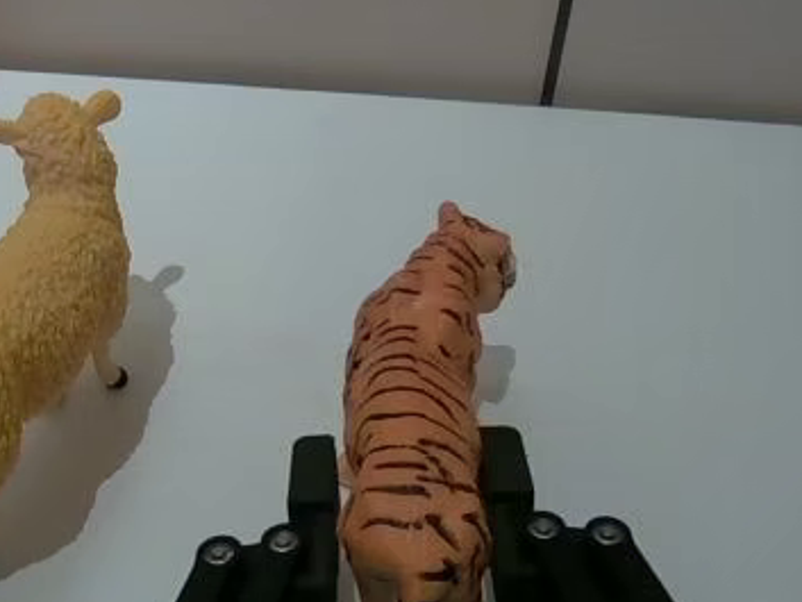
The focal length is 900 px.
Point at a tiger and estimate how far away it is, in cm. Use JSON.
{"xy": [423, 387], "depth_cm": 16.0}
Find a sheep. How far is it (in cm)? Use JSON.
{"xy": [14, 319], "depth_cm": 16.0}
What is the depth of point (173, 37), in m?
0.315
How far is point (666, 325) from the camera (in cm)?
24.3
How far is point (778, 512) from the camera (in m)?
0.202
